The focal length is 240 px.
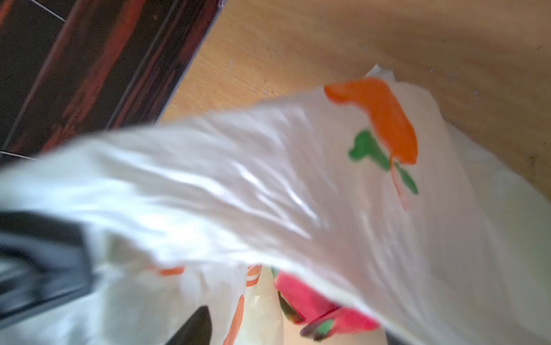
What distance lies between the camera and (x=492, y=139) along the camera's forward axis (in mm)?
217

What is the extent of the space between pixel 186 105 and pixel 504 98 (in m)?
0.467

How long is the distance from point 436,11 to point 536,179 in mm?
208

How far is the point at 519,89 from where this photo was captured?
0.215 metres

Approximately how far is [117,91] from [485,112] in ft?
1.961

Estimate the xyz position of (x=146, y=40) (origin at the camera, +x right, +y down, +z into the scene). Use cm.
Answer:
(-24.8, -23.9, 49.2)

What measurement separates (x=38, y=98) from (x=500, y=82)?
0.653 metres

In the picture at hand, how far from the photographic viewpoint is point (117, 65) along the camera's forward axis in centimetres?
48.0

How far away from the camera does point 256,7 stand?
431mm

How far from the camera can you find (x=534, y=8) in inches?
8.80

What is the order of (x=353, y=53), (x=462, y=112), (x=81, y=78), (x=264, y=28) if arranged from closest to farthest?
(x=462, y=112), (x=353, y=53), (x=264, y=28), (x=81, y=78)

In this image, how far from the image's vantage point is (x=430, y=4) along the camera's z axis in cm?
27.8

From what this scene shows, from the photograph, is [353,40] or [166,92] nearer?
[353,40]

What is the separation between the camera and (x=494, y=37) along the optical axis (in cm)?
23.6

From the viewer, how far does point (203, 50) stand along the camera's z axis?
476mm

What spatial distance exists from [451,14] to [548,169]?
0.618 feet

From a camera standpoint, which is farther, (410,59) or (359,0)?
(359,0)

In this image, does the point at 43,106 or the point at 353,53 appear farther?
the point at 43,106

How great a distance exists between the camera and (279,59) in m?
0.378

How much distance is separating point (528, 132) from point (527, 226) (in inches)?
3.30

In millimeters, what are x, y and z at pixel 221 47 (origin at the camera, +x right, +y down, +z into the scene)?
(-95, -214, 452)

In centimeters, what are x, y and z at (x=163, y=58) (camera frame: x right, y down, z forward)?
(-23.2, -22.3, 52.8)

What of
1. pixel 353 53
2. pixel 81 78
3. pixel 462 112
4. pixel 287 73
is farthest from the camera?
pixel 81 78
